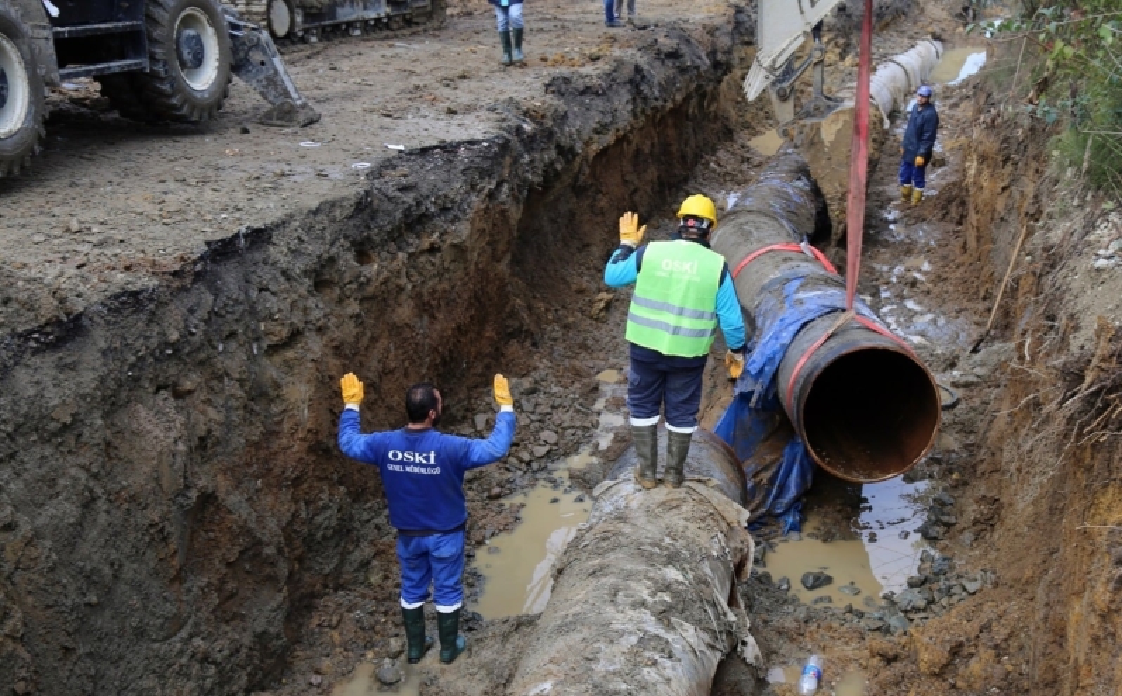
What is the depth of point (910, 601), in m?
5.336
